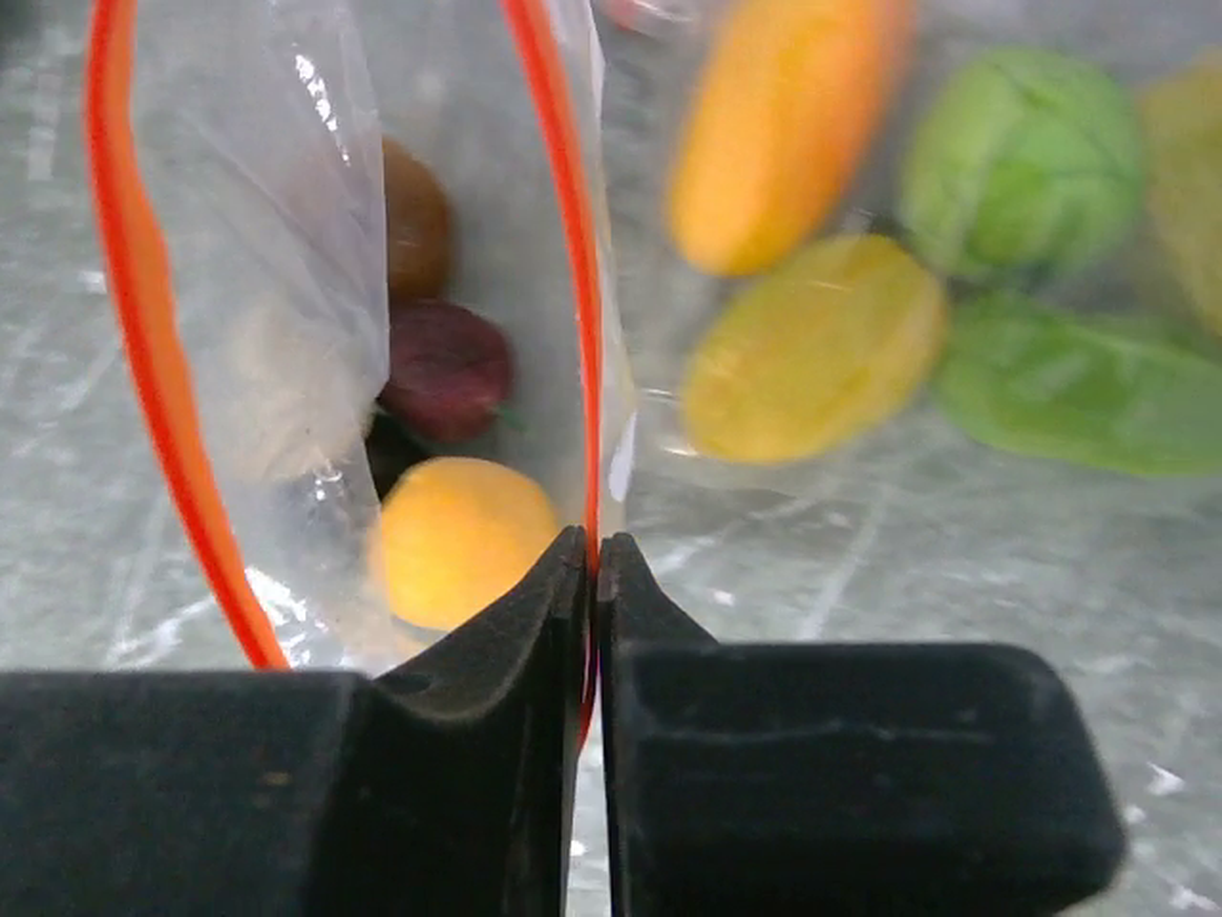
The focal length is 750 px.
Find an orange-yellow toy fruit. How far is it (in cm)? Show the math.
Location: (468, 524)
Edge pixels: (394, 613), (510, 468)
Size in the image = √((510 − 394)² + (613 − 468)²) = 186 px
Actual size ≈ 6.4 cm
Depth = focal length × actual size ÷ size in the image = 750 × 6.4 ÷ 186 = 25.8 cm
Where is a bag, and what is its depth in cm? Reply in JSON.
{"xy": [252, 123], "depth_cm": 35.3}
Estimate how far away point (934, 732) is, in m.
0.033
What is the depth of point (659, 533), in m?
0.307
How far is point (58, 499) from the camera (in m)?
0.397
